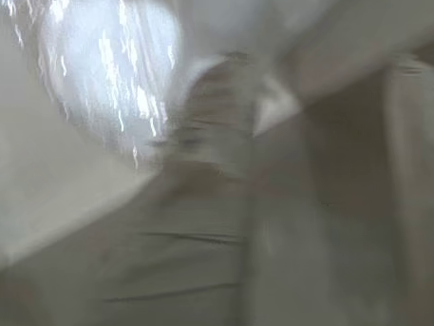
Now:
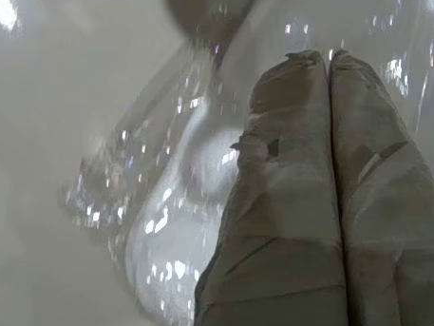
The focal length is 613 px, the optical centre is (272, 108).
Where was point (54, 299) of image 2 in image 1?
[26, 141]
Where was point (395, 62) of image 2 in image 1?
out of view
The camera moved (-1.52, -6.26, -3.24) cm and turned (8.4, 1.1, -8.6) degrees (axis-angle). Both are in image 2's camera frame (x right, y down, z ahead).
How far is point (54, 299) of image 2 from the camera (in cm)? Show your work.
Same point in image 1: (26, 141)
Lens distortion: small
With the camera's turn undone = (26, 141) rotated by (-8.4, -1.1, 8.6) degrees = (0, 193)
Parallax in y = 193 − 299 = -106 px
Pixels from centre = 193 − 108 = 85 px
Depth = (focal length × move down − pixels from centre × move ahead) / parallax = (613 × (-6.26) − 85 × (-3.24)) / (-106) = (-3837.38 − (-275.4)) / (-106) = -3561.98 / (-106) = 33.6 cm
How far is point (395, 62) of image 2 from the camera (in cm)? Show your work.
Same point in image 1: out of view, so can't triangulate
Estimated depth ≈ 21.0 cm
